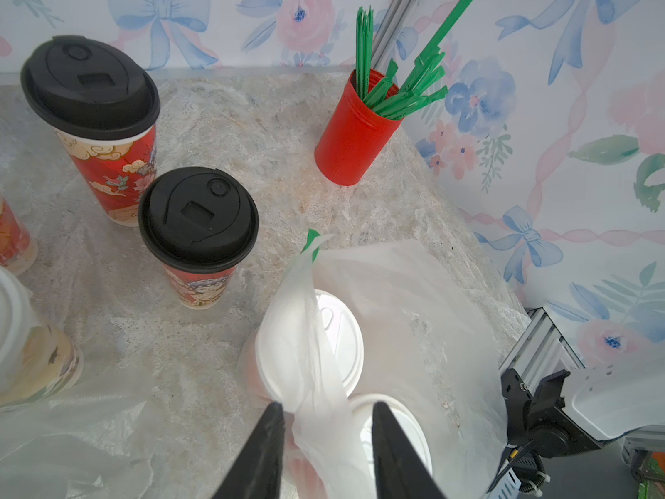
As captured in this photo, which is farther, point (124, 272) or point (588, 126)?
point (588, 126)

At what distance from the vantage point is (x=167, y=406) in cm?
30.1

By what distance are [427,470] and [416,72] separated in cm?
48.1

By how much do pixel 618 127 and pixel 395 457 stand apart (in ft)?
2.142

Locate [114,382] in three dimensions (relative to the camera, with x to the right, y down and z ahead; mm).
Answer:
(-229, 131, 290)

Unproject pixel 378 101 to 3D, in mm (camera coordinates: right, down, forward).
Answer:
(70, -214, 435)

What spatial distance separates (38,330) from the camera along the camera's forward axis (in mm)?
181

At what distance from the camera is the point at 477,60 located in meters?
0.592

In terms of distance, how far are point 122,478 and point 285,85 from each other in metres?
0.612

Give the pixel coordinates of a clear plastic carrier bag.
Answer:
[414,303]

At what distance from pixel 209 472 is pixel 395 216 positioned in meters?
0.464

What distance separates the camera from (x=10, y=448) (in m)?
0.244

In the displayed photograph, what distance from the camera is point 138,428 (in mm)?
284

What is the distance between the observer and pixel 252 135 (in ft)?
1.595

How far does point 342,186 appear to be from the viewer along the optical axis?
0.528 meters

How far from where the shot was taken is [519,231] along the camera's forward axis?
632mm

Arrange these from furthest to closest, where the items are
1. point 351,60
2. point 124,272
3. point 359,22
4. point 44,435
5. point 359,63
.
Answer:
1. point 351,60
2. point 359,63
3. point 359,22
4. point 124,272
5. point 44,435

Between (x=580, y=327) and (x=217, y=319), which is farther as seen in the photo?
(x=580, y=327)
